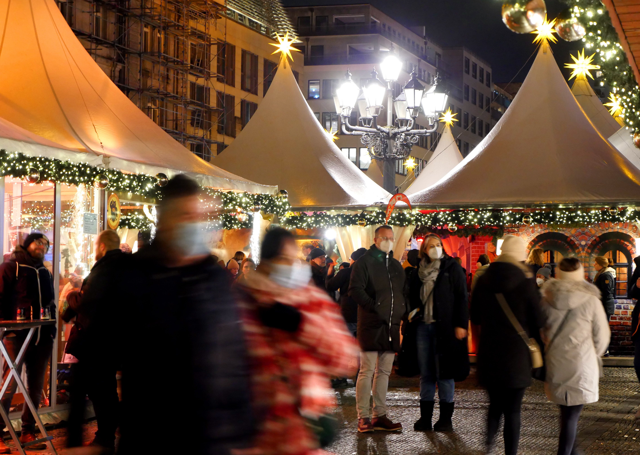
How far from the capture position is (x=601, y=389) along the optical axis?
36.8 feet

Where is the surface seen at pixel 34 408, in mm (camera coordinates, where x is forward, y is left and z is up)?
(7254, 2531, -1600)

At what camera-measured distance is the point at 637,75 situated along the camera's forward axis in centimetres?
873

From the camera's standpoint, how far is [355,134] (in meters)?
44.2

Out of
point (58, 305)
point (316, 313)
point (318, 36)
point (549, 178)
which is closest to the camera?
point (316, 313)

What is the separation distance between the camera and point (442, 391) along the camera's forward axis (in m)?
8.09

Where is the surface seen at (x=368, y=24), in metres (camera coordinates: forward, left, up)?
(67.75, -4.00, 16.76)

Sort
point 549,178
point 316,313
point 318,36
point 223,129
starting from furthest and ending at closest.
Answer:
1. point 318,36
2. point 223,129
3. point 549,178
4. point 316,313

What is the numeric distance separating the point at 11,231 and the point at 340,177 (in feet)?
26.3

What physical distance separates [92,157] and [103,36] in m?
25.9

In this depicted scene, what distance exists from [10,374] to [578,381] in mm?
4699

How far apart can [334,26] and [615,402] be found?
202ft

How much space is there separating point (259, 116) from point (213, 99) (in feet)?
77.6

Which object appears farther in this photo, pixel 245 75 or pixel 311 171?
pixel 245 75

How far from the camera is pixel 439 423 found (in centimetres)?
822

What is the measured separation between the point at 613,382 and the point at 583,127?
6.69 m

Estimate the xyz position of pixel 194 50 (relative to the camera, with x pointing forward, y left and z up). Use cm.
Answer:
(4081, 626, 883)

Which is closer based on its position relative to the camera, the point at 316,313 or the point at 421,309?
the point at 316,313

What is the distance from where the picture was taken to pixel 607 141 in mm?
16938

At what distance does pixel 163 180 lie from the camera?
11.4 m

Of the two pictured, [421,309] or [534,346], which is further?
[421,309]

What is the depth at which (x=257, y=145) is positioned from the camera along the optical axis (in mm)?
19078

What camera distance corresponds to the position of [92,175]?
32.9 feet
